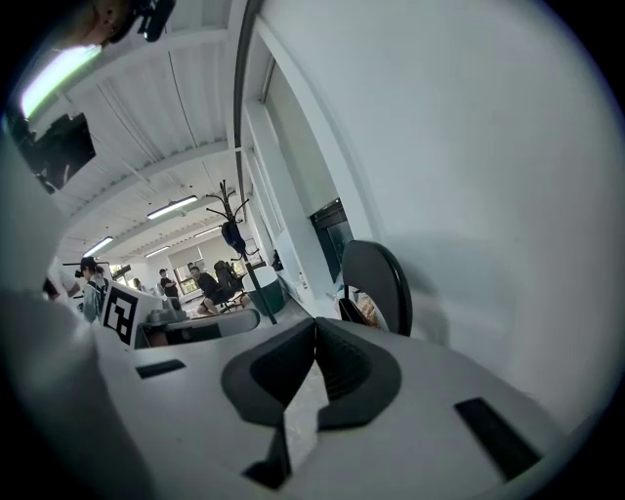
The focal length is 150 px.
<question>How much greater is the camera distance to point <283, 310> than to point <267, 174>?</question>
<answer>111.8 centimetres</answer>
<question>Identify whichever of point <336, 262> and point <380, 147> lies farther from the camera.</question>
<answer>Point <336, 262></answer>
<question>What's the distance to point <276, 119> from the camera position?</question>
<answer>106.0 centimetres</answer>
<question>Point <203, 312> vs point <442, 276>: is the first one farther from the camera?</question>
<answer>Yes</answer>
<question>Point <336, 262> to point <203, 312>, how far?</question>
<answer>279.7 centimetres</answer>
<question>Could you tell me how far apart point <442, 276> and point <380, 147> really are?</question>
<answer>36.2 centimetres</answer>
